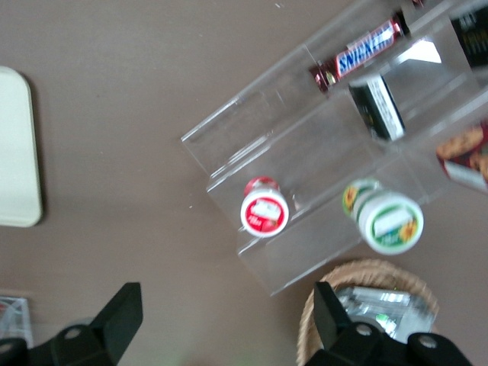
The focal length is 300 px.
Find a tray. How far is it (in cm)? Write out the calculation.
Position in the image: (16, 152)
Edge pixels: (22, 75), (22, 227)
Size in pixels = 227 − 75 = 152 px
Real size ≈ 26.2 cm
Depth = focal length × real size ÷ size in pixels = 300 × 26.2 ÷ 152 = 51.7 cm
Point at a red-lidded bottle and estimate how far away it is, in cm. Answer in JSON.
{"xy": [264, 207], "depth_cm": 33.2}
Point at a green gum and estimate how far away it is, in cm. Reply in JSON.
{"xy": [391, 220], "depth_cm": 26.9}
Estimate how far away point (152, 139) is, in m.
0.486
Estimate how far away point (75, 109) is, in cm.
47.6
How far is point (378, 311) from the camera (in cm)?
48.2
